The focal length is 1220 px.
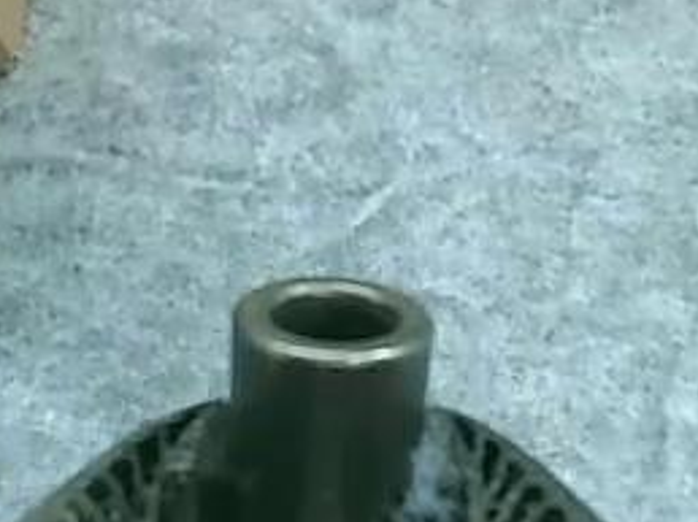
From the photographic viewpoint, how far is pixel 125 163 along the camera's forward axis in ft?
0.664

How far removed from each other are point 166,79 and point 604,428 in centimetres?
9.2

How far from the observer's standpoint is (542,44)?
0.677ft

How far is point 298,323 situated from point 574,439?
85mm

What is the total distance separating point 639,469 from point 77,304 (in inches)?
3.59

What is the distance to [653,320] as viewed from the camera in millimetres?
192

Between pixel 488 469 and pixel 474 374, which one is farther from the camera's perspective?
pixel 474 374

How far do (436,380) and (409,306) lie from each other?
79 millimetres

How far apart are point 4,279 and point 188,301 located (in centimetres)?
3.0

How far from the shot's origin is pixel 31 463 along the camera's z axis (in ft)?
0.619

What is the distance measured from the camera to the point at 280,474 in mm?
109

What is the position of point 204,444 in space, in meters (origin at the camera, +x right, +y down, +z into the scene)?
(-0.013, 0.017, 0.115)

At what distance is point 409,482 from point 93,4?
129 millimetres

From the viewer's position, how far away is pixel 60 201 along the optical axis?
0.201 meters

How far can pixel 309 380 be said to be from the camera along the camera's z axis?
4.11 inches

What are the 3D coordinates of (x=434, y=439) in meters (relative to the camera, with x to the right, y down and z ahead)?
(0.008, 0.017, 0.115)

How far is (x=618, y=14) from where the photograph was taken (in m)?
0.208

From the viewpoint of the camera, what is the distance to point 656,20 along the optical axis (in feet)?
0.679

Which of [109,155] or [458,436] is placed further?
[109,155]

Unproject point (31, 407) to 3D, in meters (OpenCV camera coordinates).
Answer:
(-0.049, 0.022, 0.191)
